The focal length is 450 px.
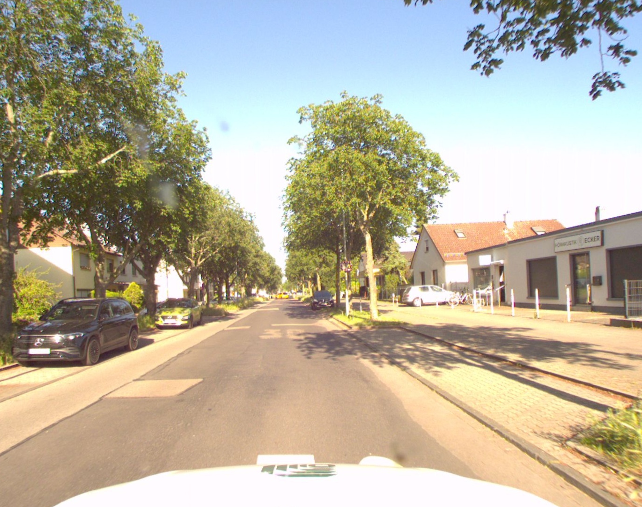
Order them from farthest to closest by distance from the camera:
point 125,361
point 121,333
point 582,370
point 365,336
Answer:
1. point 365,336
2. point 121,333
3. point 125,361
4. point 582,370

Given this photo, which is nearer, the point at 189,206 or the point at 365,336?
the point at 365,336

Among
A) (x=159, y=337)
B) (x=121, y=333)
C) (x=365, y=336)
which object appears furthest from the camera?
(x=159, y=337)

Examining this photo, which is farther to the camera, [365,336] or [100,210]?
[100,210]

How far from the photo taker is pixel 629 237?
55.6ft

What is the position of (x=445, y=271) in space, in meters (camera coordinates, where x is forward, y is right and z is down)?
(35.18, 9.32, 1.45)

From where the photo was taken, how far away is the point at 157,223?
62.6 ft

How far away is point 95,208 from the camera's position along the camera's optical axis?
70.1 ft

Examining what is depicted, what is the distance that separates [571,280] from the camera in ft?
66.4

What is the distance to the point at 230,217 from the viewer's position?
35.9 m

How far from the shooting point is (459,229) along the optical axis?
38.3 metres

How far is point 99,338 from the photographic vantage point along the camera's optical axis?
444 inches

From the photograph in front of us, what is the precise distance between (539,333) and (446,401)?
8.12 m

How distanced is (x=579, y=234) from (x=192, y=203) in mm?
16227

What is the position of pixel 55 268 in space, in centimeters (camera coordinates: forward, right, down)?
(3450, -2093, 115)

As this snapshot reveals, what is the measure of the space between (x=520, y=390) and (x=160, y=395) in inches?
210

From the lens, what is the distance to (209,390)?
6904 mm

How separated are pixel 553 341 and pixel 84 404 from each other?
1027cm

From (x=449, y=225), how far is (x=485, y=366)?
105 feet

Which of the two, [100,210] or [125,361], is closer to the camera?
[125,361]

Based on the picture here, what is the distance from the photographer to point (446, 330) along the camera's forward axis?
14.9 meters

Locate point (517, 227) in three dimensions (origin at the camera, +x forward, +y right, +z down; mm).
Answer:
(39081, 16101, -1990)

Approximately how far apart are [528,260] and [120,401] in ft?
71.6
